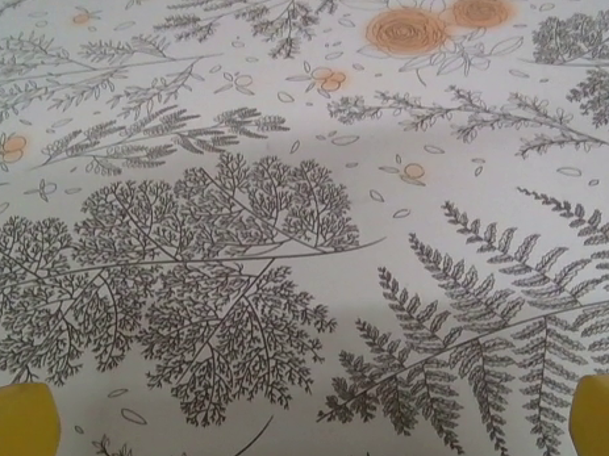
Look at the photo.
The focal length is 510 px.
Report the depth value at the spot at (578, 146). In cm, please. Format: JSON
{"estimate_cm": 20.2}

distance from camera to the spot at (413, 217) (cm)? Format: JSON
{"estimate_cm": 18.9}

Depth to the spot at (296, 267), please. In cm, please. Format: JSON
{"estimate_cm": 18.0}

Camera distance of the spot at (317, 385) (cm)? Format: JSON
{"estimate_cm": 15.6}

